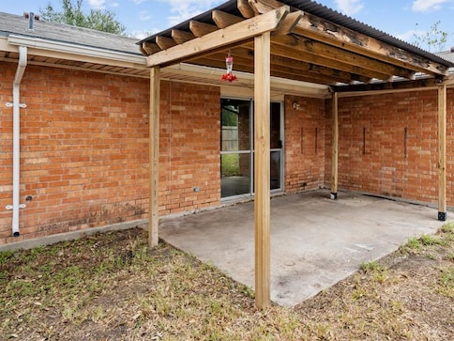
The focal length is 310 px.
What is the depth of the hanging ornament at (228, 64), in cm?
343.6
